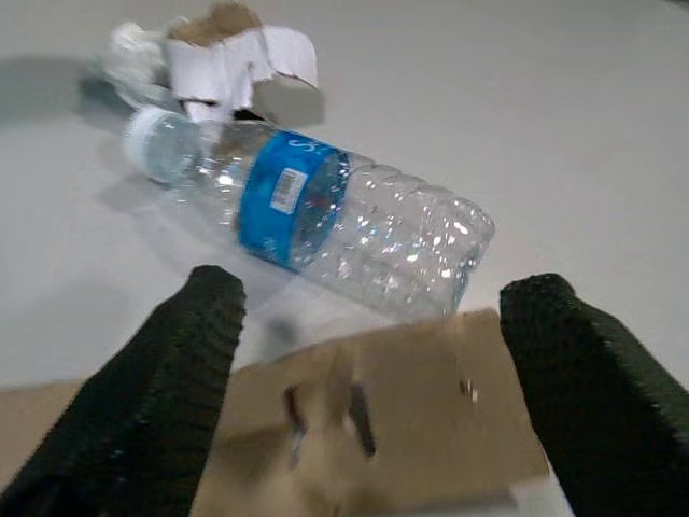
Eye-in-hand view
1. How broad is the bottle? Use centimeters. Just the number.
4.9
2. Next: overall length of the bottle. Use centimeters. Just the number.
15.2
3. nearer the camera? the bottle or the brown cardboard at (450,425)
brown cardboard
